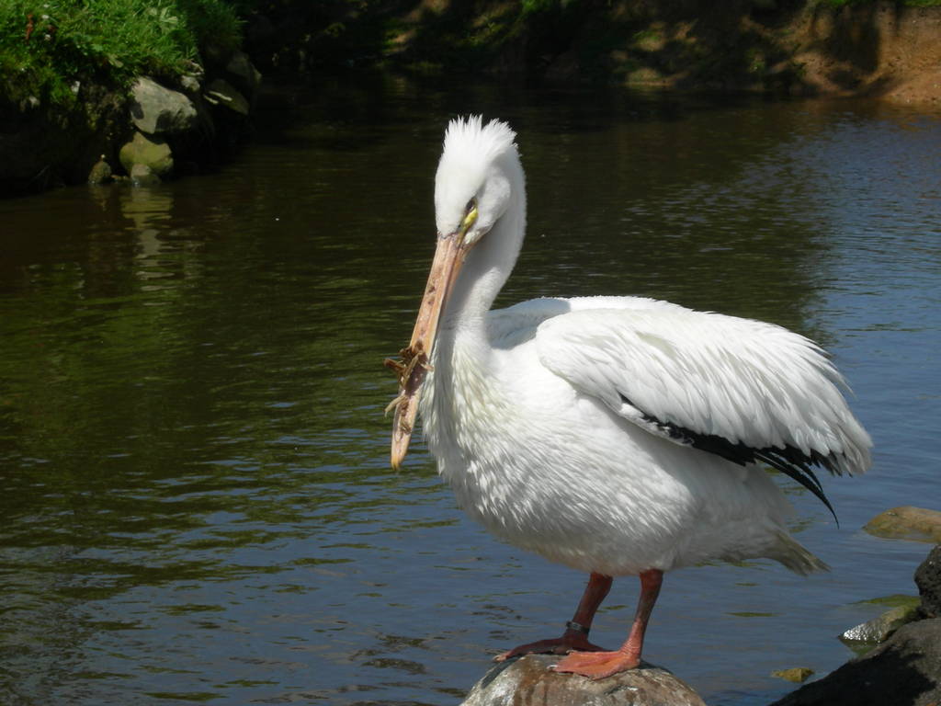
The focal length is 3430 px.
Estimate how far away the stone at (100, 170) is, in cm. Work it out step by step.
Edges: (100, 156), (100, 184)
True size ≈ 10.7 cm
Size in the image = 184 − 156 = 28 px
Depth = focal length × true size / size in the image = 3430 × 10.7 / 28 = 1310.8 cm
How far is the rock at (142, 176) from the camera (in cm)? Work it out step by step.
Edges: (129, 177), (160, 177)
True size ≈ 12.1 cm
Size in the image = 160 − 129 = 31 px
Depth = focal length × true size / size in the image = 3430 × 12.1 / 31 = 1338.8 cm
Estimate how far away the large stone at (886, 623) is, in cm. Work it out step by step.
Edges: (845, 644), (920, 609)
True size ≈ 13.9 cm
Size in the image = √((920 − 845)² + (644 − 609)²) = 83 px
Depth = focal length × true size / size in the image = 3430 × 13.9 / 83 = 574.4 cm
